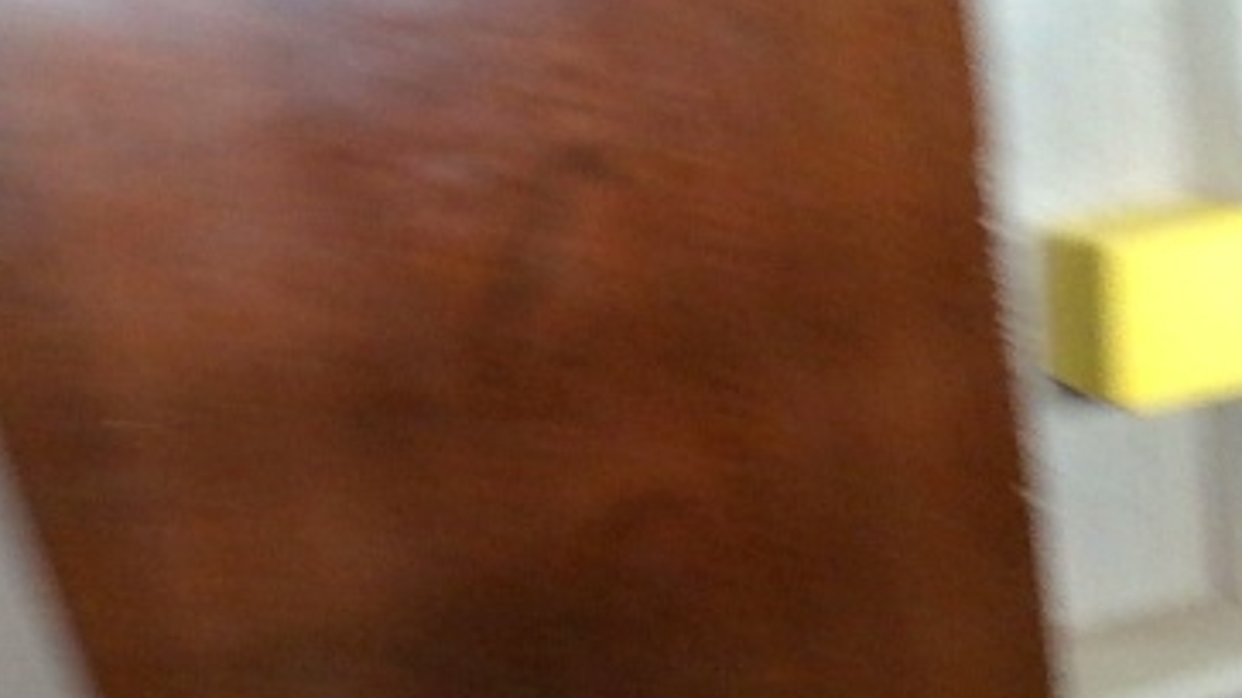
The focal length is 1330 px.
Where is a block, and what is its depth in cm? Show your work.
Pixel: (1165, 306)
Edges: (1160, 205), (1175, 410)
Apparent size = sqrt((1175 - 1160)^2 + (410 - 205)^2) = 206 px
True size: about 6.1 cm
Distance from the camera = focal length * true size / apparent size = 1330 * 6.1 / 206 = 39.4 cm
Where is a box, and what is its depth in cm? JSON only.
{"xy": [470, 340], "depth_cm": 32.1}
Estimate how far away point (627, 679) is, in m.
0.353
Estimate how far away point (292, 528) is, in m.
0.334
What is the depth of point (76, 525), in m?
0.330
